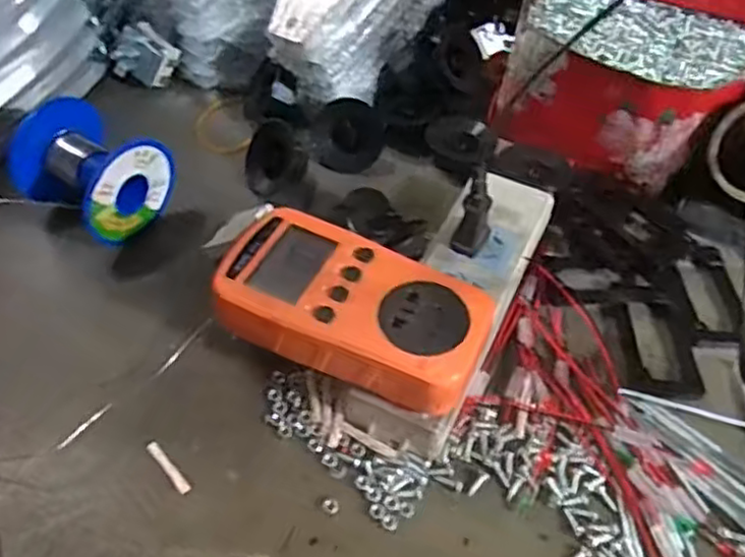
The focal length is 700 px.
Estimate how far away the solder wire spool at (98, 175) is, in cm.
41.3
